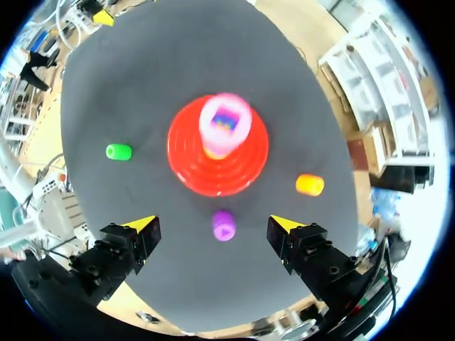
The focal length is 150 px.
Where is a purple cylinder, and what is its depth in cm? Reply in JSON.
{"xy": [223, 222], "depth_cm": 22.1}
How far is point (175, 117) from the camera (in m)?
0.24
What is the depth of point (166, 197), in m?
0.26
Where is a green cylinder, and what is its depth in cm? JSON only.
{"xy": [116, 152], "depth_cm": 20.7}
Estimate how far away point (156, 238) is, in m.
0.09
